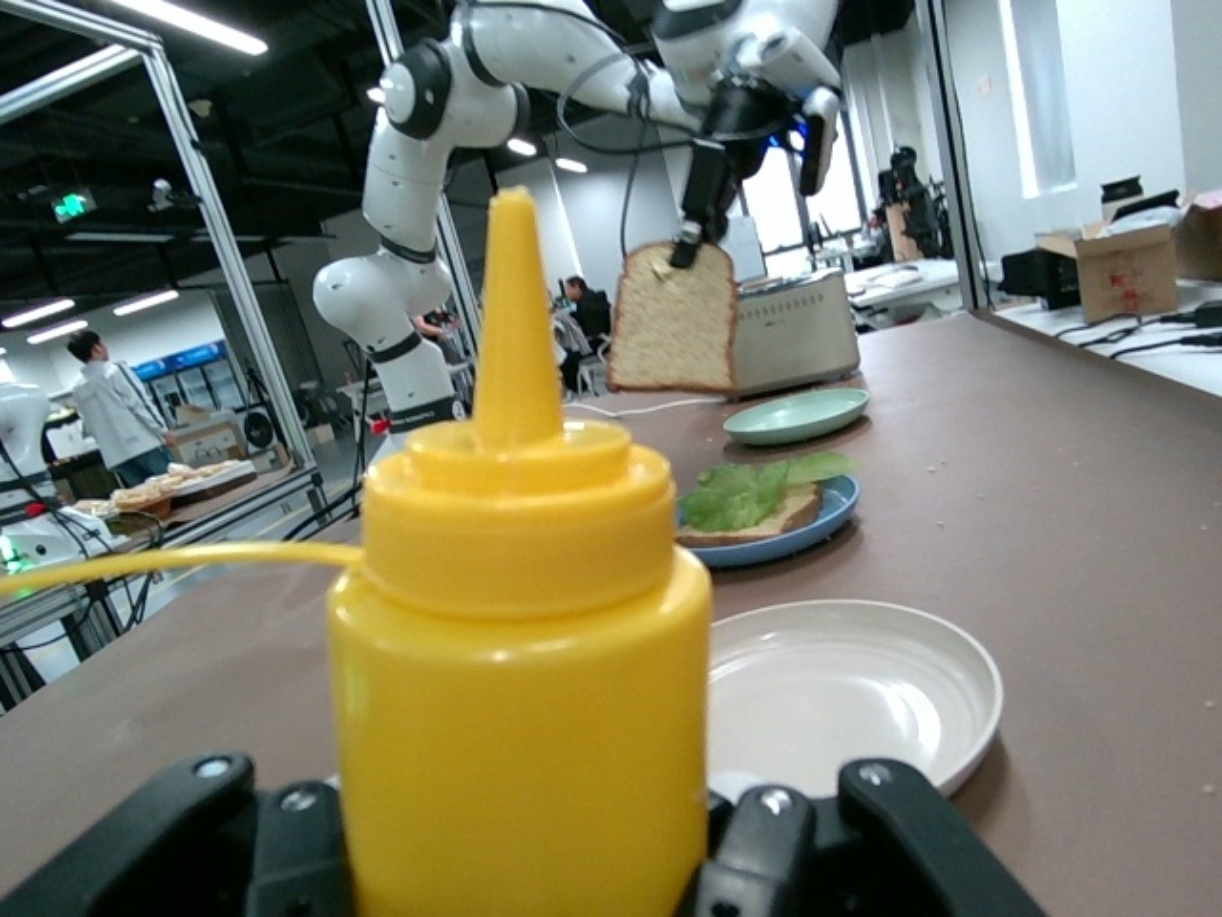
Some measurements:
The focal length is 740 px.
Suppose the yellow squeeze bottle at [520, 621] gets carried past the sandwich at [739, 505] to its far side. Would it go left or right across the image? right
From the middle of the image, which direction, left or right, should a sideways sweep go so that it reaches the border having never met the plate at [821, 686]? left
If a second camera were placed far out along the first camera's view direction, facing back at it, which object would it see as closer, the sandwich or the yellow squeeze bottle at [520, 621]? the sandwich
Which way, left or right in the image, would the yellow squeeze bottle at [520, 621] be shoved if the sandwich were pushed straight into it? left
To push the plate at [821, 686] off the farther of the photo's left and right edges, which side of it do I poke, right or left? right
